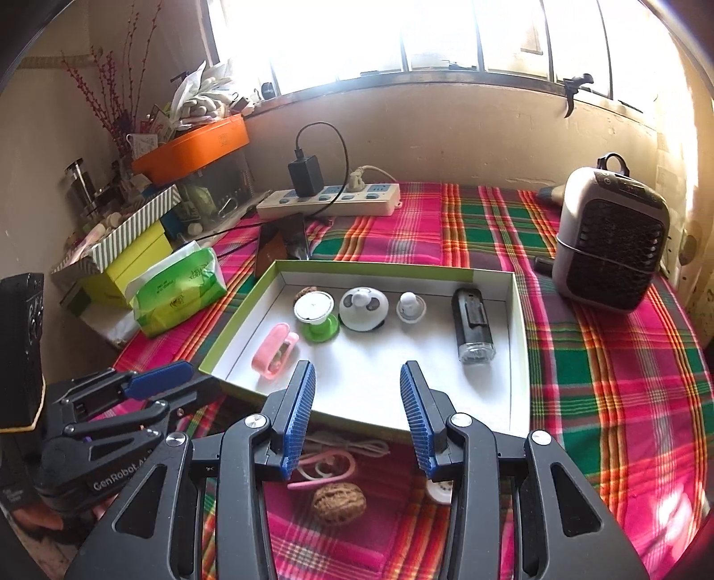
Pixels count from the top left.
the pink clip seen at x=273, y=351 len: 0.047 meters.
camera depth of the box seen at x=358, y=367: 0.215 meters.
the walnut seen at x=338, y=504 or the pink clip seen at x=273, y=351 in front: The walnut.
